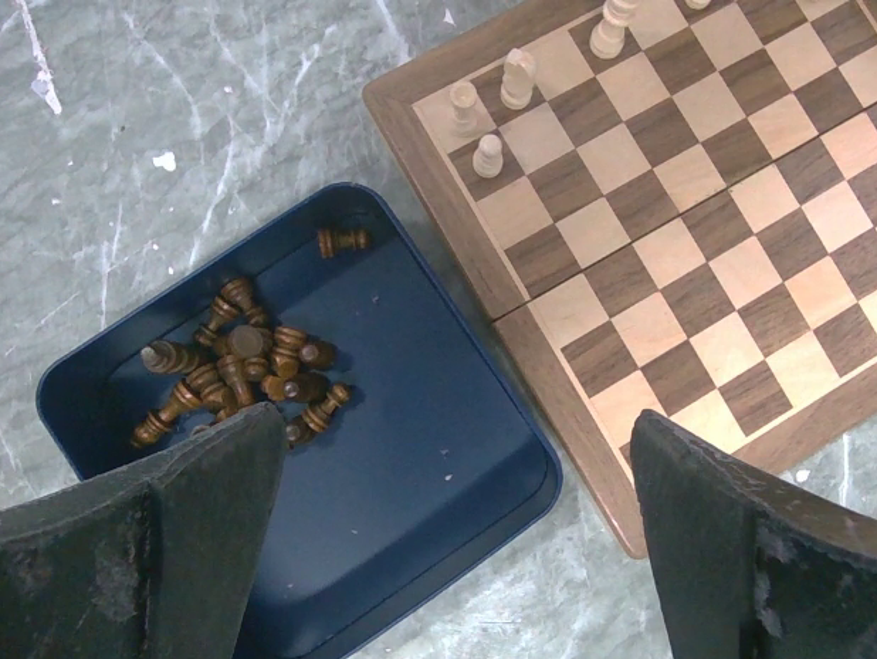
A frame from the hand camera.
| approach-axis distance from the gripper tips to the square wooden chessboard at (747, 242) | 0.170 meters. |
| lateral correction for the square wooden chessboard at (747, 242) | Right. |
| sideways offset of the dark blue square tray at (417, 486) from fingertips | 0.029 meters left. |
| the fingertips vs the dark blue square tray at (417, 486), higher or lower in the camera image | Higher. |
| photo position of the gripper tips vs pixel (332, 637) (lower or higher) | Higher. |
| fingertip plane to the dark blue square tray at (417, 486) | 0.070 meters. |
